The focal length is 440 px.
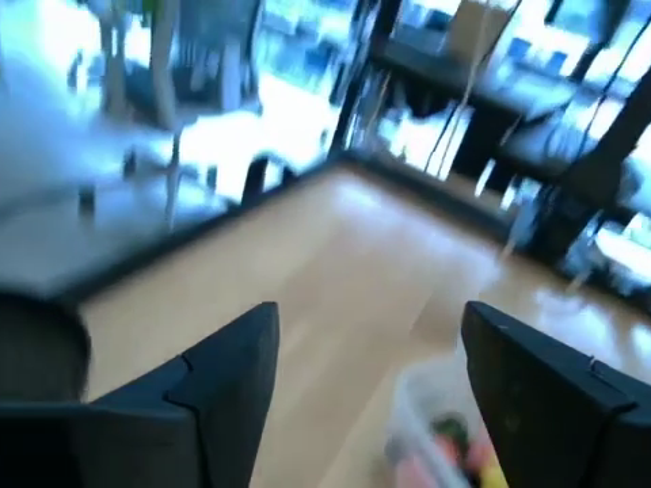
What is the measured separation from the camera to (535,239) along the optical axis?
0.677m

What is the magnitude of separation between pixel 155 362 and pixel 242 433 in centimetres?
31.2

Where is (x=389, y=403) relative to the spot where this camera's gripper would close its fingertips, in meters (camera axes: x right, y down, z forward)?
(0.046, 0.121, 0.278)

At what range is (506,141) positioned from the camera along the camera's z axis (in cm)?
97.4

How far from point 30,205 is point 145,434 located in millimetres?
2092

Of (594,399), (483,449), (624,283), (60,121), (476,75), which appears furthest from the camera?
(60,121)

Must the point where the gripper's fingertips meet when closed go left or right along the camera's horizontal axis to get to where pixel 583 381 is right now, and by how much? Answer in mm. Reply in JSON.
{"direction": "right", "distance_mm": 28}

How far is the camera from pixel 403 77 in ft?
3.414

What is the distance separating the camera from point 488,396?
91mm

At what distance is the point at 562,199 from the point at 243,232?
454 mm

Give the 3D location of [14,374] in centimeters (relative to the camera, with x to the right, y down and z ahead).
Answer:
(-16.5, 6.9, 23.1)

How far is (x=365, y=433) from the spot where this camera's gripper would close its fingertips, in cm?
28.3

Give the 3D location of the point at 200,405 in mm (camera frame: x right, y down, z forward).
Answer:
(-17, 22, 61)

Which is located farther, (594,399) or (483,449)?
(483,449)

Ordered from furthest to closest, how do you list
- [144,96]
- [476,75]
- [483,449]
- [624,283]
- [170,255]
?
[144,96]
[476,75]
[624,283]
[170,255]
[483,449]

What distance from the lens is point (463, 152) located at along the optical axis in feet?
3.420

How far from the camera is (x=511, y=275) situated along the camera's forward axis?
2.061 ft

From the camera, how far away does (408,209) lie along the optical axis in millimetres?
709

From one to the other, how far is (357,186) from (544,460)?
668mm

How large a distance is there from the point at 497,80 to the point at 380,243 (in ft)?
2.221

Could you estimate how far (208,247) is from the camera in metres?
0.492

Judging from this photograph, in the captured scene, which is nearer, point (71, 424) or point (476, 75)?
point (71, 424)

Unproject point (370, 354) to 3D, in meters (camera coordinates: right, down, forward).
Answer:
(0.045, 0.108, 0.429)

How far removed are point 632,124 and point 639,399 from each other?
61.9cm

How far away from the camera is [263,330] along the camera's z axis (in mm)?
89

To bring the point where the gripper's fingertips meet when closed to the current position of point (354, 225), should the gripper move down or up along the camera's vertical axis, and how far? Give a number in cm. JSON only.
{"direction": "up", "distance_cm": 4.6}

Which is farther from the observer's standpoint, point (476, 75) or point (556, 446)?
point (476, 75)
